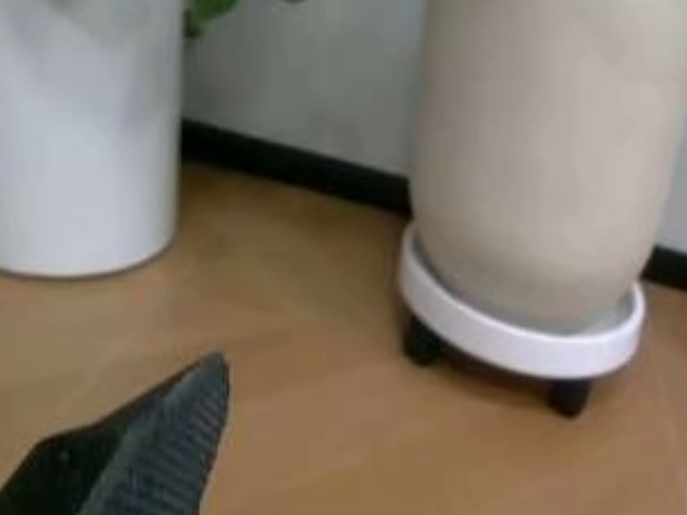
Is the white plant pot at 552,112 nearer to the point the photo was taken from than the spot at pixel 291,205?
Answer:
Yes.
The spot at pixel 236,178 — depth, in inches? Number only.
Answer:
63.8
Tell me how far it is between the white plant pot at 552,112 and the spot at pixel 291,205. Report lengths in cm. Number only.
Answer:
72.3
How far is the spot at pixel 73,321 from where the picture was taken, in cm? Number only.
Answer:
113.0
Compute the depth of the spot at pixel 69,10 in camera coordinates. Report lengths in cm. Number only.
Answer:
109.8
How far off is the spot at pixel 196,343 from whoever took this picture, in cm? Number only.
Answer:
112.2
